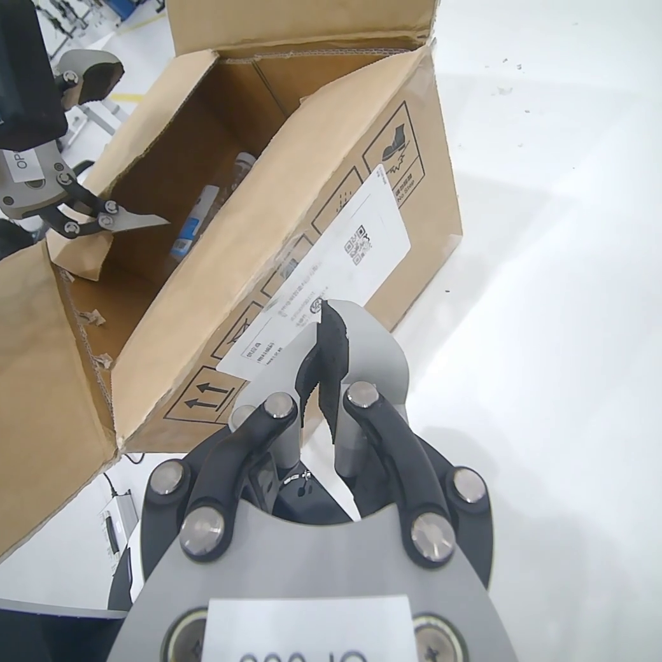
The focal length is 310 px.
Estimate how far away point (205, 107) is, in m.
0.328
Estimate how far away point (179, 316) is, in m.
0.165
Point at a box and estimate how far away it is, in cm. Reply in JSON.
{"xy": [328, 91], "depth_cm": 17.6}
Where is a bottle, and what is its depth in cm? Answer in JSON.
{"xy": [212, 197], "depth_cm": 34.1}
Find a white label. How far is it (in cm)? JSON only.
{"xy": [351, 633], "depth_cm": 4.5}
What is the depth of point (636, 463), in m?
0.161
